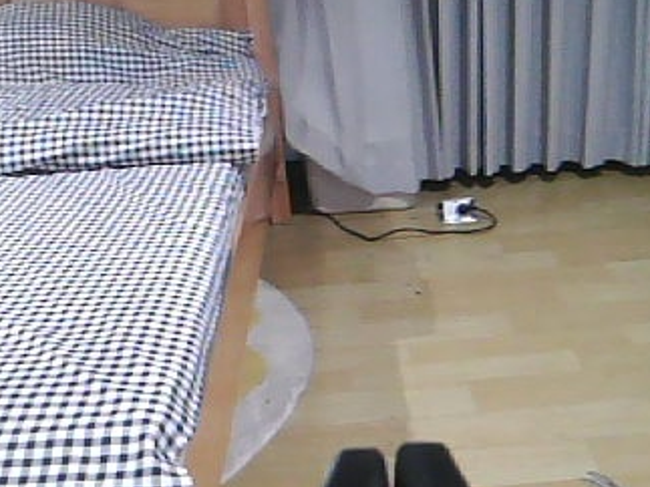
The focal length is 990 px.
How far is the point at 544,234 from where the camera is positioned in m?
2.583

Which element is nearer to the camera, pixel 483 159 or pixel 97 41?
pixel 97 41

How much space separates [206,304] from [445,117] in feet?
5.536

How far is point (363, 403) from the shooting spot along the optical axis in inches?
72.72

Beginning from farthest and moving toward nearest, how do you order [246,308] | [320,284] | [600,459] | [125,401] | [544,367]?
[320,284], [544,367], [246,308], [600,459], [125,401]

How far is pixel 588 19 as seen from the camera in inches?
112.62

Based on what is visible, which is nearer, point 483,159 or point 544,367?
point 544,367

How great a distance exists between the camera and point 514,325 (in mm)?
2101

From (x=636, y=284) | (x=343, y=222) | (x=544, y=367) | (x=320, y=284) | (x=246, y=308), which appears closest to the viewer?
(x=246, y=308)

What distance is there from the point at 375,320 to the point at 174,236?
0.707 m

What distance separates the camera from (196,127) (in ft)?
6.531

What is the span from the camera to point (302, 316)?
2.370m

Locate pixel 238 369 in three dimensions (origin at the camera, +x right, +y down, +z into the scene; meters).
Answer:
(-0.138, 0.202, 1.609)

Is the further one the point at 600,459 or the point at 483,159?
the point at 483,159

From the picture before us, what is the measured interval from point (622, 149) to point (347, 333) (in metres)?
1.306

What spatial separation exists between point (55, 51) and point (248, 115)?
0.744m

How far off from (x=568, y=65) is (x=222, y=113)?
1292 mm

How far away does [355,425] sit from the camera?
1777 mm

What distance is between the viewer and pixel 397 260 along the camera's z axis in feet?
8.137

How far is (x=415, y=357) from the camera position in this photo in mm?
2011

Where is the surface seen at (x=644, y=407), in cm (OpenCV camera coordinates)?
(57.3, 29.4, 175.8)

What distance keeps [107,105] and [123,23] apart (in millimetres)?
705

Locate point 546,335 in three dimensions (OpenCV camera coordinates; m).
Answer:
(0.460, 0.190, 2.046)
